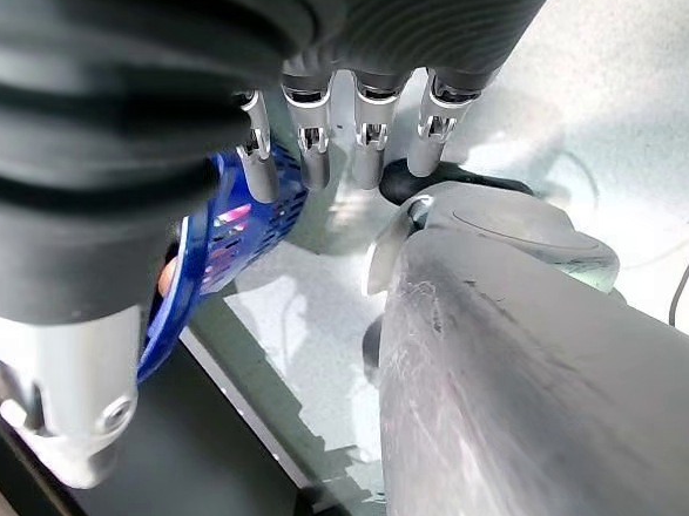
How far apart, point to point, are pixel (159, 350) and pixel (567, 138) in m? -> 0.544
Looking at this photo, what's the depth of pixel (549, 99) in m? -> 0.509
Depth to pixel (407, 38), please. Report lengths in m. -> 0.072
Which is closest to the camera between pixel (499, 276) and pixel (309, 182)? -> pixel (499, 276)
